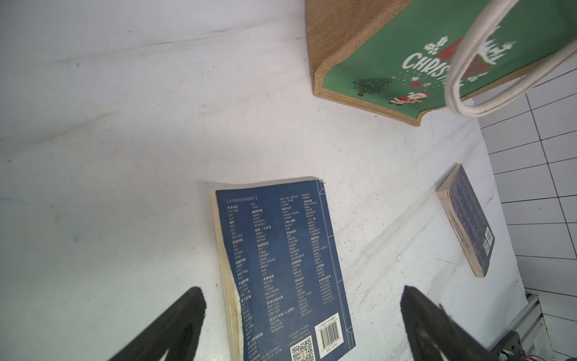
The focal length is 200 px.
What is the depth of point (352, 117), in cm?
31.5
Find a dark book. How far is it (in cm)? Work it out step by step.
Location: (455, 192)
Endpoints: (448, 176), (488, 265)
Apparent span = sqrt((488 - 448)^2 + (265 - 176)^2) = 98 px
Actual span: about 18.9 cm
Depth = focal length * actual span / apparent span = 200 * 18.9 / 98 = 38.6 cm
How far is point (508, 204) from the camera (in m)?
0.590
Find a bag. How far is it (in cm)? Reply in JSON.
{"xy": [383, 47], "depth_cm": 21.4}
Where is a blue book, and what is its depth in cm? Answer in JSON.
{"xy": [285, 297], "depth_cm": 19.7}
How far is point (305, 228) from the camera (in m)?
0.223
